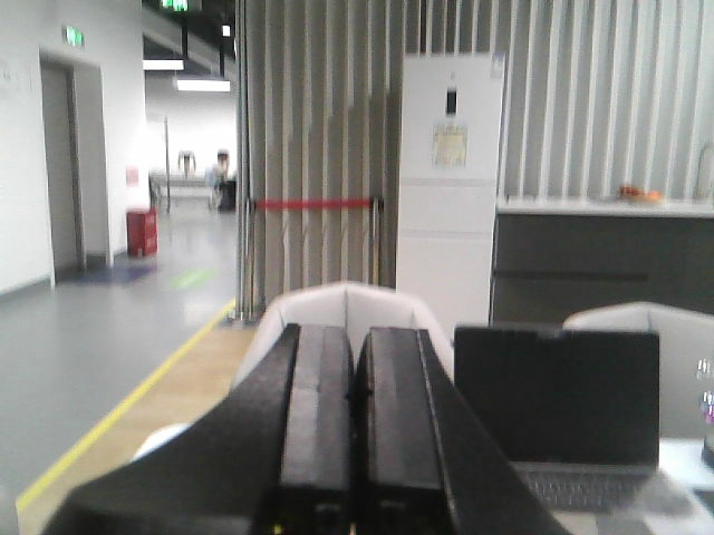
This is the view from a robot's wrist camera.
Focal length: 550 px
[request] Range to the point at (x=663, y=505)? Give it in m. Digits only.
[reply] 0.73
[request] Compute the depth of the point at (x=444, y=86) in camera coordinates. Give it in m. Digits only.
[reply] 3.21
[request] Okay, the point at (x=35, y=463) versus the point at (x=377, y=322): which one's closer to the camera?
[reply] point at (x=377, y=322)
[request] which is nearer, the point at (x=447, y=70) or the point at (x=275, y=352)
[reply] point at (x=275, y=352)
